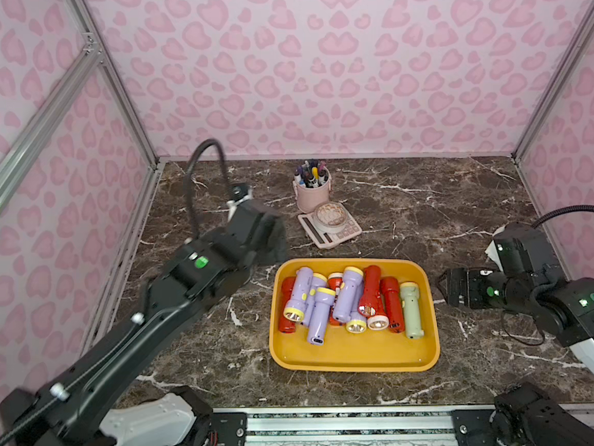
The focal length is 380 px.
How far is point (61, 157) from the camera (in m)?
0.86
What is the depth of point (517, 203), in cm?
111.1
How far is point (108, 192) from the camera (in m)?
1.04
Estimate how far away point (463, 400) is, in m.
0.79
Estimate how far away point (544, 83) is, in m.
1.07
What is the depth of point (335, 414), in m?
0.78
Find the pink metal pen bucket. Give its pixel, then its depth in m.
(310, 201), 1.066 m
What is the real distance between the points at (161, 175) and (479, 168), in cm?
99.5
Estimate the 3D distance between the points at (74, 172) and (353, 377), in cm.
78.8
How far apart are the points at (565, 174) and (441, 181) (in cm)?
32.7
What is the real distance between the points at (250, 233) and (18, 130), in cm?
55.1
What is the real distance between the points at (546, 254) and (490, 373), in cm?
42.2
